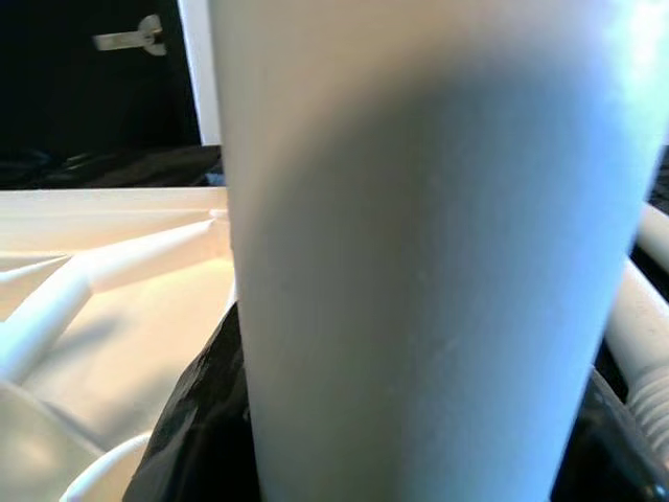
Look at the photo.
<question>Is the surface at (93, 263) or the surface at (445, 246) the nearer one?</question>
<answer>the surface at (445, 246)</answer>
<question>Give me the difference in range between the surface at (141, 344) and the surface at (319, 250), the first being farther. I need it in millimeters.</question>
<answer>184 mm</answer>
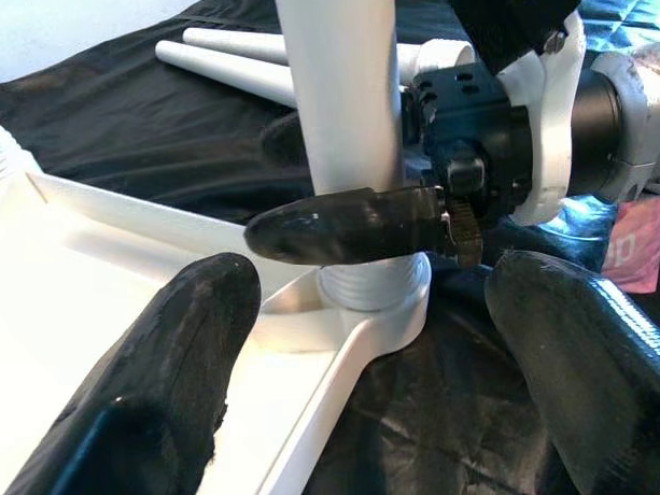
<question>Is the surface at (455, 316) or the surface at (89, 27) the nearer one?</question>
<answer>the surface at (455, 316)</answer>
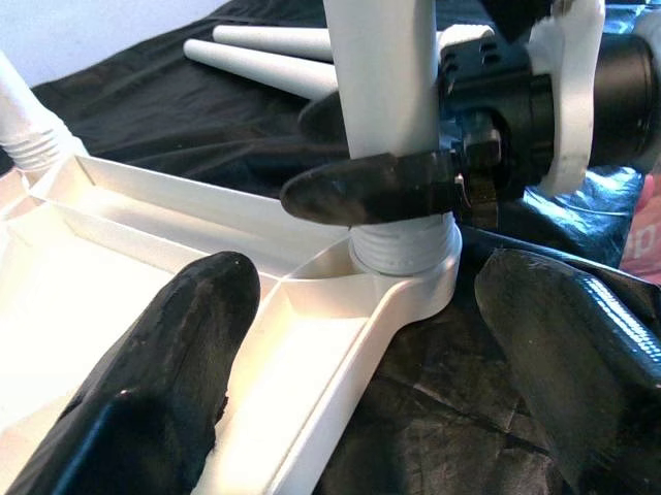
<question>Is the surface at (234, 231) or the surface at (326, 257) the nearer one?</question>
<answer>the surface at (326, 257)</answer>
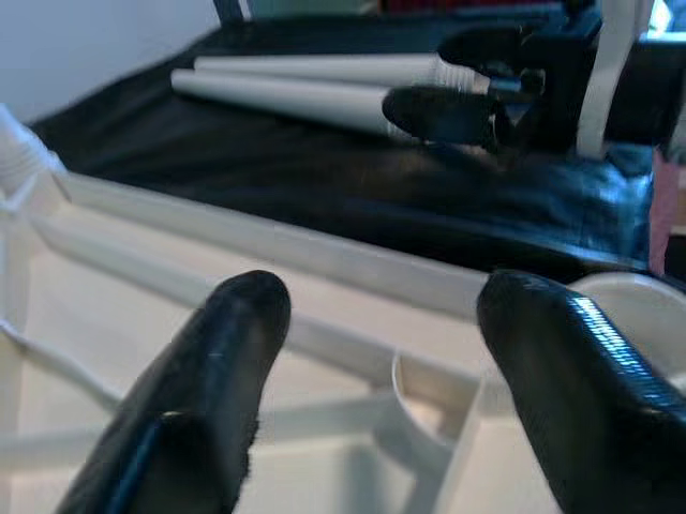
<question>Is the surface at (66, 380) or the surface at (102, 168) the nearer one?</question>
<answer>the surface at (66, 380)</answer>
